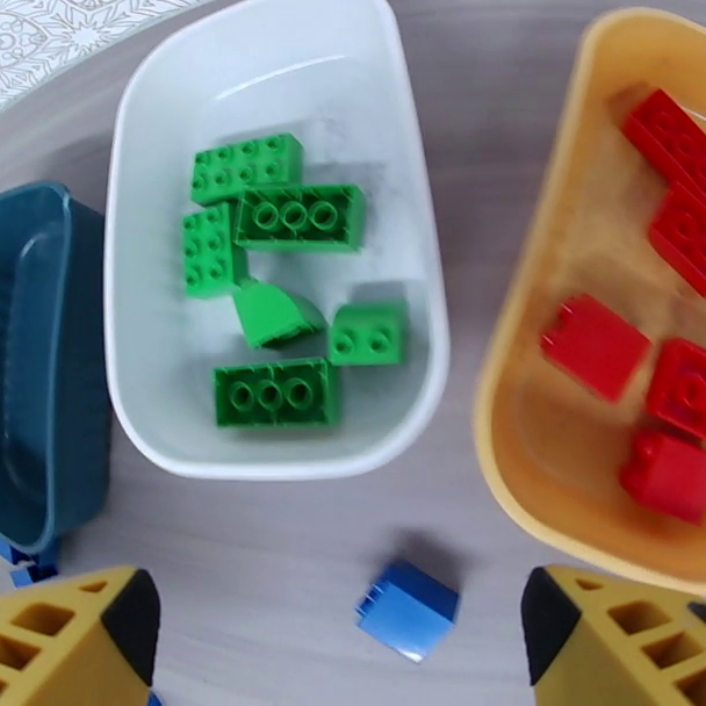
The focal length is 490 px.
- A point one quarter of the way from the green lego @ (269,160) toward the blue brick @ (408,609) lies on which side of the green lego @ (269,160), right or left?
- Right.
- After turning the picture upside down, would the green lego @ (269,160) end up nearer the bottom edge than the blue brick @ (408,609)?
- Yes.
- To push the green lego @ (269,160) closer to the blue brick @ (408,609), which way in the camera image should the gripper shove it, right or left?
- Right.
